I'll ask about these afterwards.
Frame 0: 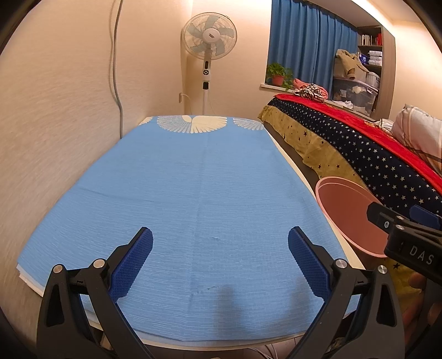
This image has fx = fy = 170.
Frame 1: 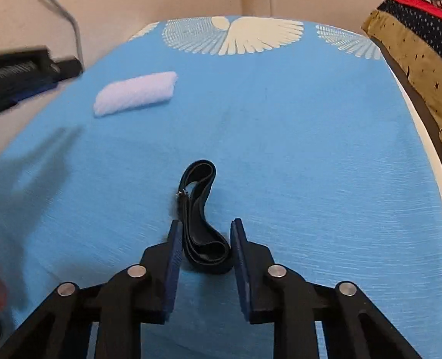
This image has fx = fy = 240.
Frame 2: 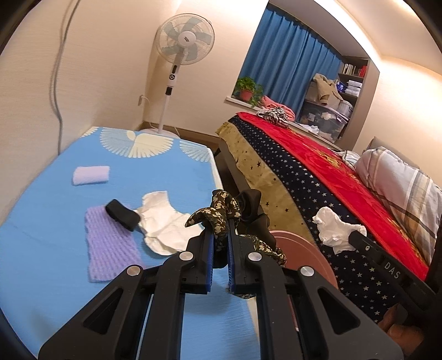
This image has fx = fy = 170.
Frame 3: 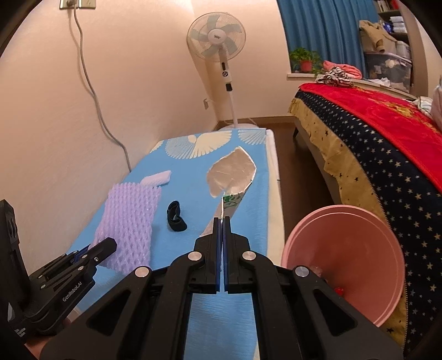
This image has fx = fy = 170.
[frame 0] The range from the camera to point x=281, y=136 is 95.8 cm.
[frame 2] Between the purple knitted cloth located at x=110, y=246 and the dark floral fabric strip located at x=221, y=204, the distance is 20.0 cm.
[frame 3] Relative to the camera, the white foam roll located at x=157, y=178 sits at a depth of 44.9 cm.
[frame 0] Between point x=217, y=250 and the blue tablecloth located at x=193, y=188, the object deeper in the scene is the blue tablecloth located at x=193, y=188.
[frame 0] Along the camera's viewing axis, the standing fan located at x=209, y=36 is 93.5 cm out.
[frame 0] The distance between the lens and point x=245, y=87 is 151.2 cm.
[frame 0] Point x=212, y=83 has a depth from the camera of 145.8 cm.
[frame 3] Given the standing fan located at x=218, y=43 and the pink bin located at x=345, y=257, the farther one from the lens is the standing fan.
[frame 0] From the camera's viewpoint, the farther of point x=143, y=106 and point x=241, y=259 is point x=143, y=106.
